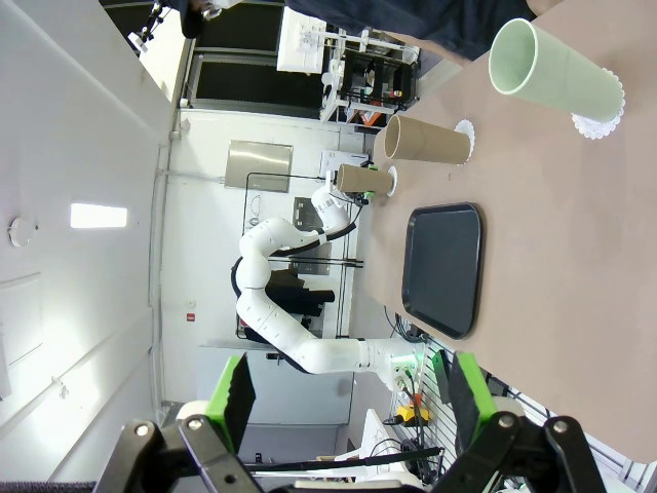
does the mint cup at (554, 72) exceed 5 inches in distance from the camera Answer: yes
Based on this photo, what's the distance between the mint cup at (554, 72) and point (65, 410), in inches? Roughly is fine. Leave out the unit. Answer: 124
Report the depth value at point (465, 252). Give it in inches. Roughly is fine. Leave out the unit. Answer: 27
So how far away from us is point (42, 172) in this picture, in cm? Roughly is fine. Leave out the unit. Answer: 179
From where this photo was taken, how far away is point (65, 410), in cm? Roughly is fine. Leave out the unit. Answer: 207
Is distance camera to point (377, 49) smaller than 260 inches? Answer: yes
